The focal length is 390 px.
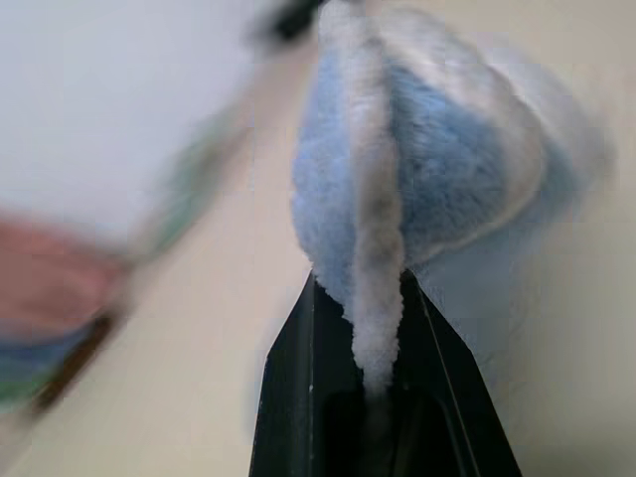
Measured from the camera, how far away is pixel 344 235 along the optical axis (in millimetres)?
65

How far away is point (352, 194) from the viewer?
0.064 metres

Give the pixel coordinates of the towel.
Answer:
[447,170]

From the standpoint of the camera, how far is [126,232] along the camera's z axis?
0.833 metres

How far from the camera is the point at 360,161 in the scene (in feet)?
0.208

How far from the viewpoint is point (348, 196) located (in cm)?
6.5

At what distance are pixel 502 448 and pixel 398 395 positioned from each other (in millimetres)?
16

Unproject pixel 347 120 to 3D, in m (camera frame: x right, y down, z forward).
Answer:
(0.006, -0.020, 0.067)

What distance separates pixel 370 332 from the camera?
6.1 centimetres

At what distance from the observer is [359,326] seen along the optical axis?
0.062m

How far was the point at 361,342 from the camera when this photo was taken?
0.061 meters

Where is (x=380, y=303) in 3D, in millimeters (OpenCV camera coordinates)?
(11, 10, 62)

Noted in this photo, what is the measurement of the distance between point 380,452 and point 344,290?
0.082 ft
